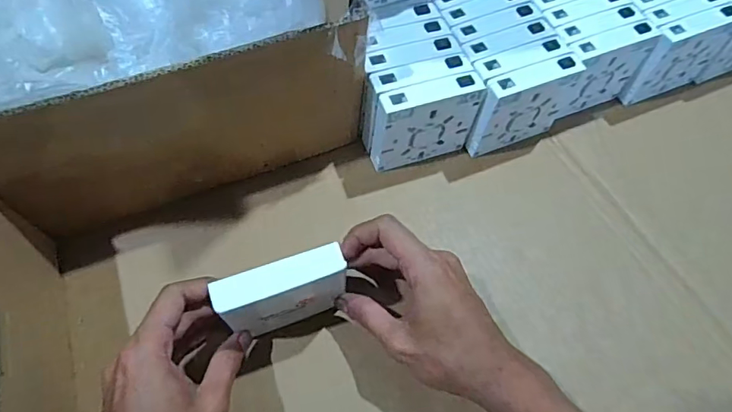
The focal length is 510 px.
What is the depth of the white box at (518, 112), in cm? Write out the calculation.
Edges: (472, 129), (586, 84)
Physical span ≈ 10.8 cm
Span in pixels = √((586 - 472)² + (129 - 84)²) = 123 px
Distance = focal length × physical span / span in pixels = 510 × 10.8 / 123 = 44.8 cm
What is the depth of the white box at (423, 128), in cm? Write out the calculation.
Edges: (363, 122), (474, 122)
Physical span ≈ 9.5 cm
Span in pixels = 474 - 363 = 111 px
Distance = focal length × physical span / span in pixels = 510 × 9.5 / 111 = 43.6 cm
